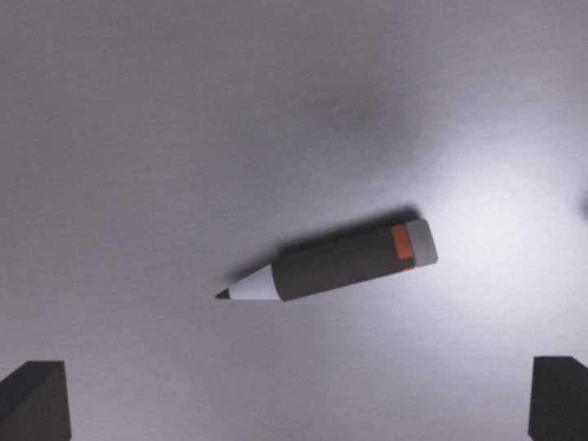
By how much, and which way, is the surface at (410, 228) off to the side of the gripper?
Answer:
Just about 40 mm to the right.
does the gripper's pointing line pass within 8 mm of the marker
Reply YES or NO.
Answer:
NO
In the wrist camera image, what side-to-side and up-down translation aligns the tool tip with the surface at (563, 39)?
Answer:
Needs 87 mm to the right and 89 mm up to point at the surface at (563, 39).
